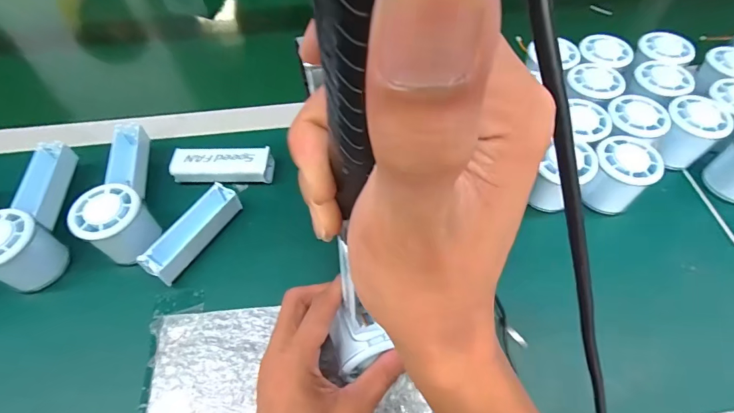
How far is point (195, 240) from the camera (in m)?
0.366
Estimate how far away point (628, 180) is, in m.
0.364
